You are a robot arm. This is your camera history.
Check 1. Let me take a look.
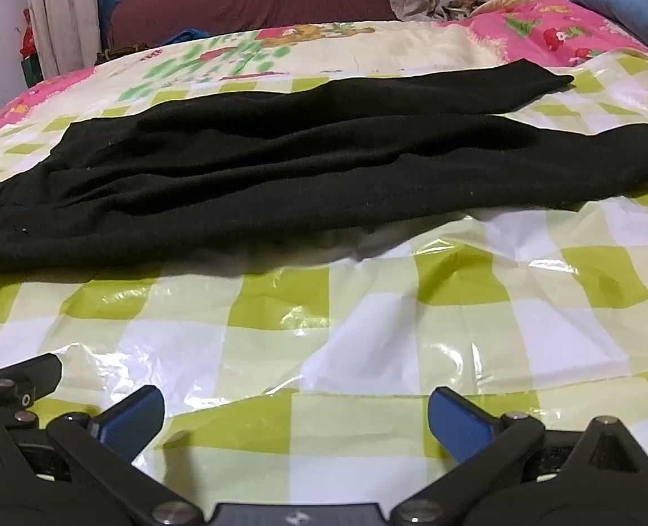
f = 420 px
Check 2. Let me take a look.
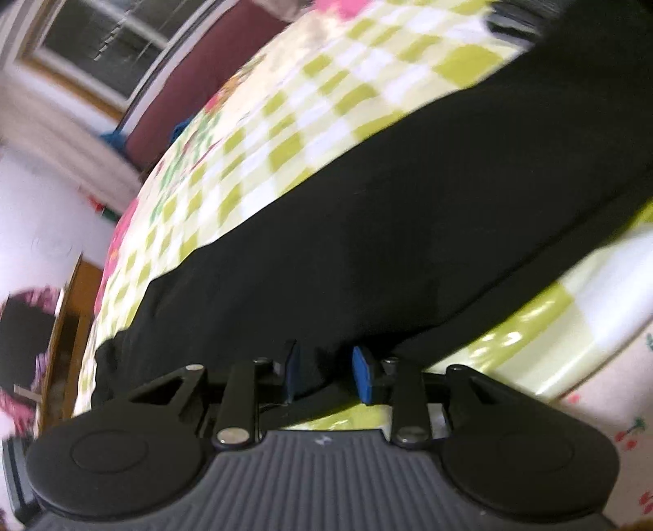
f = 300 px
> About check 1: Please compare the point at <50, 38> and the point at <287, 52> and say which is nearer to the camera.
Looking at the point at <50, 38> and the point at <287, 52>, what sits nearer the lens is the point at <287, 52>.
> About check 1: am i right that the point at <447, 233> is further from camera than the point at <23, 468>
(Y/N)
Y.
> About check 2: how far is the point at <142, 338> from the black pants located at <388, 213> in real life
Straight-line distance, the black pants located at <388, 213> to the point at <142, 338>: 33.1 centimetres.
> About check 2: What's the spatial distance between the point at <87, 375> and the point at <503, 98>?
The estimated distance from the point at <503, 98> to the point at <87, 375> is 116.0 centimetres.
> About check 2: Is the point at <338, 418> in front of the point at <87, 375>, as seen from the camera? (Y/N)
Y.
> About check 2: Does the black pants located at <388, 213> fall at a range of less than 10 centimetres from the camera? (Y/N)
N.
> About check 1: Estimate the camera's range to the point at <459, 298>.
In camera coordinates, the point at <459, 298> has a depth of 20.9 centimetres.
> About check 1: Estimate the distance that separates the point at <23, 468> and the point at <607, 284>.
The actual distance between the point at <23, 468> and the point at <607, 284> is close to 27.9 centimetres.
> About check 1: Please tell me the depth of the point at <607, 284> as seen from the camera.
The estimated depth of the point at <607, 284> from the camera is 21.1 centimetres.
